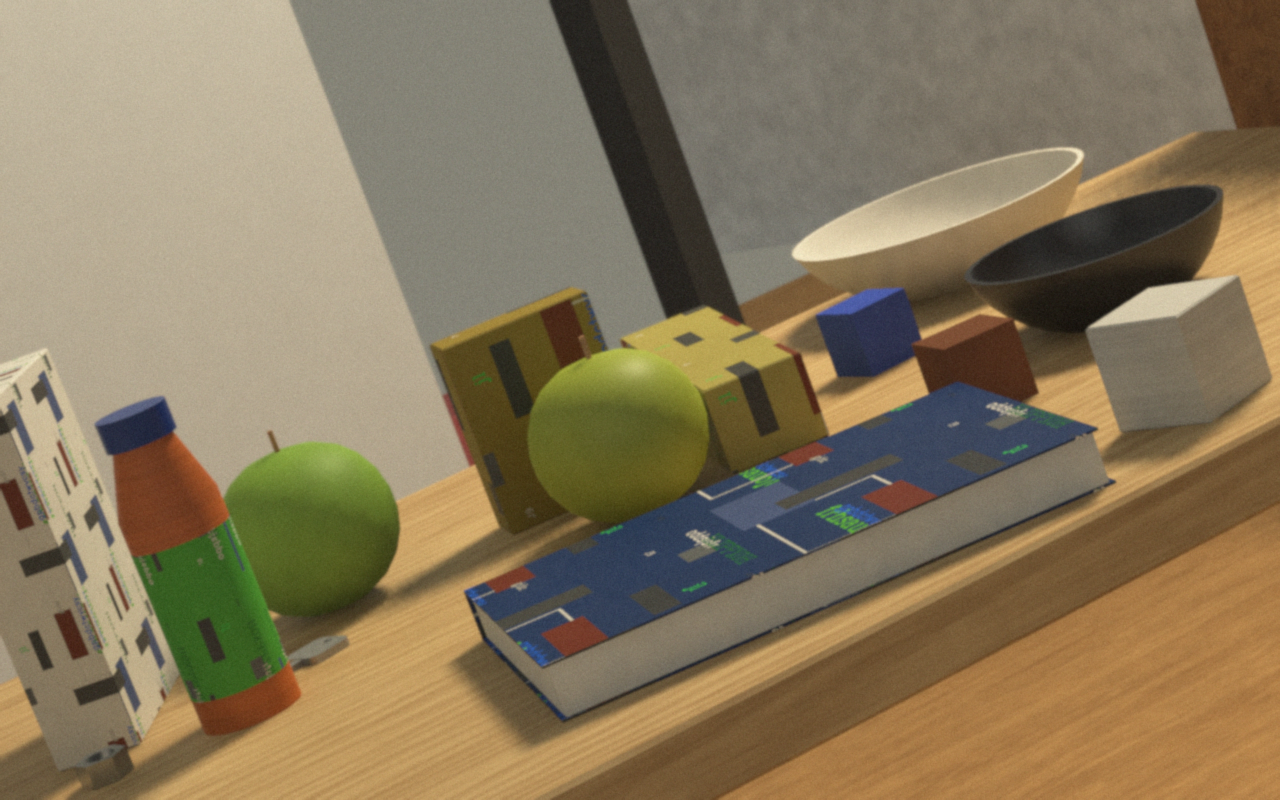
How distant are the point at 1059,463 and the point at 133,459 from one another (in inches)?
14.42

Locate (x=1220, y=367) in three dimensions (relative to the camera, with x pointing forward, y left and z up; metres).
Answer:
(1.151, -0.219, 0.012)

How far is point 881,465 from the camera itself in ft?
3.837

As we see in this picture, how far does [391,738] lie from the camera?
1.134 meters

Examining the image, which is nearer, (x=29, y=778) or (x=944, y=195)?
(x=29, y=778)

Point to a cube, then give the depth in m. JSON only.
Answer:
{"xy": [977, 358], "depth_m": 1.271}

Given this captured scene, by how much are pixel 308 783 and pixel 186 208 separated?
105.83 inches

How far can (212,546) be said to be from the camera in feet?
3.973

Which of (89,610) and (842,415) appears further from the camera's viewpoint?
(842,415)

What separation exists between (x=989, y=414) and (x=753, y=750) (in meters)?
0.211

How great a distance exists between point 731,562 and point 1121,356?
175 millimetres

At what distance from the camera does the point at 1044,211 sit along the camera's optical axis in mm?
1513

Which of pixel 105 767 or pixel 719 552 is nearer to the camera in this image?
pixel 719 552

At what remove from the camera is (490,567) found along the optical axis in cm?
133.4

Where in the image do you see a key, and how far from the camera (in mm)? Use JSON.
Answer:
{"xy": [318, 651], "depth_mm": 1284}

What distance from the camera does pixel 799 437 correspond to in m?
1.339

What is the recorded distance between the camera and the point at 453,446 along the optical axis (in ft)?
12.790

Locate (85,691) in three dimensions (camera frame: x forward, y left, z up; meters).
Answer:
(1.252, 0.228, -0.120)

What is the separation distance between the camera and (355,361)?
3.840 meters
